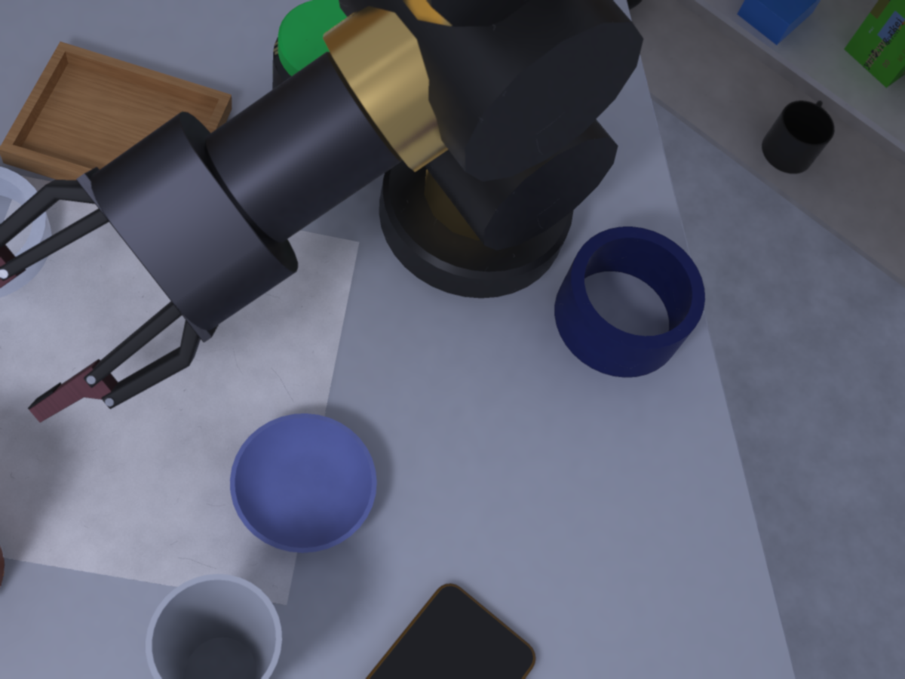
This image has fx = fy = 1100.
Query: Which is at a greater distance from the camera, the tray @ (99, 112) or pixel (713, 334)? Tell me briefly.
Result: Pixel (713, 334) lies farther out.
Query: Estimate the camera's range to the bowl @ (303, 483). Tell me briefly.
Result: About 69.2 cm.
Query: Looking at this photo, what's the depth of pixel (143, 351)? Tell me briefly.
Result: The depth is 71.8 cm.
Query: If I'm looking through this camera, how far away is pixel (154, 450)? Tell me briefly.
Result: 69.0 cm, roughly.
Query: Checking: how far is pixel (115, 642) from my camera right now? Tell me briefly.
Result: The camera is 63.8 cm from pixel (115, 642).
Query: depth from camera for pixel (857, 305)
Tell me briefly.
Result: Roughly 174.9 cm from the viewpoint.
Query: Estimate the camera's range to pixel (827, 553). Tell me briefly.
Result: The camera is 155.4 cm from pixel (827, 553).
